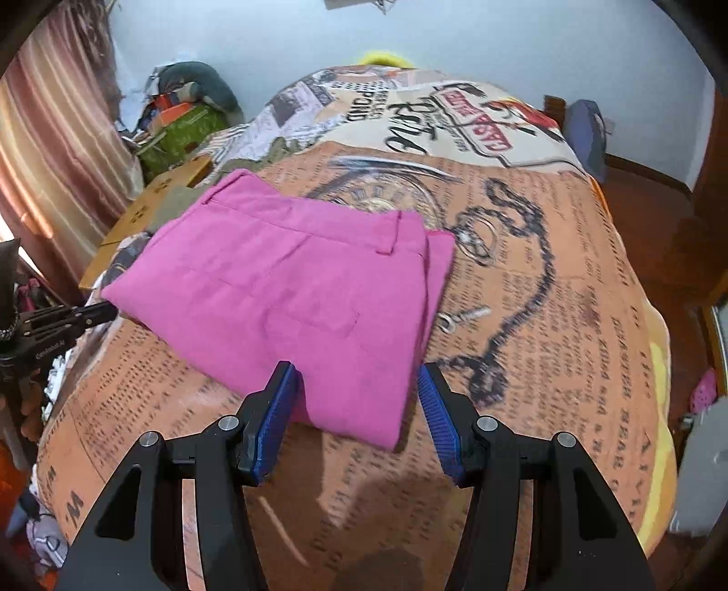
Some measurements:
How far into the scene is the spot at <253, 244>, counting from the camera? Roughly is fine. The spot at <253, 244> has a depth from the camera of 0.18 metres.
I want to know how far the green box at <182, 132> is from the camera. Roughly is fine. The photo places the green box at <182, 132> at a depth of 1.12 metres.
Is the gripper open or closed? Open
need distance the spot at <310, 206> to the green box at <182, 132>
Roughly is fine. Taking depth into account, the spot at <310, 206> and the green box at <182, 132> are 1.55 metres apart.
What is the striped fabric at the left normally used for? It is a curtain, used to cover a window and block light.
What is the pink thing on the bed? A folded piece of clothing
